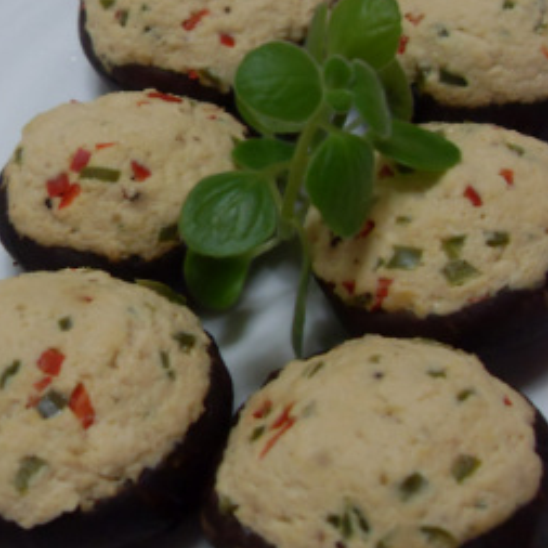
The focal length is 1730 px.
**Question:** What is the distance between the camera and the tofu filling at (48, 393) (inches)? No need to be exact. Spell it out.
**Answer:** ten inches

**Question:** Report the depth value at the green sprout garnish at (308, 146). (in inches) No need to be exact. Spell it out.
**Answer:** ten inches

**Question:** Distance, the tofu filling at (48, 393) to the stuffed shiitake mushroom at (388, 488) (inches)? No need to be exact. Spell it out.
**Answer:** two inches

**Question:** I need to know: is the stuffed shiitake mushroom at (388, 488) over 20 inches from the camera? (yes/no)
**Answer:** no

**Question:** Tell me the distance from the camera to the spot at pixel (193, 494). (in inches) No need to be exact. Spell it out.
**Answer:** ten inches

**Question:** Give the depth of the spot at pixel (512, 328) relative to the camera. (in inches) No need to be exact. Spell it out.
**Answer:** ten inches

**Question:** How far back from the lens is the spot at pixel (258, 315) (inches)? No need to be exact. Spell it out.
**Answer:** eleven inches

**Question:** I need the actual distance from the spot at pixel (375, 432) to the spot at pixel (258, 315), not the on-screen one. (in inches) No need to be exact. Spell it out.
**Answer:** two inches

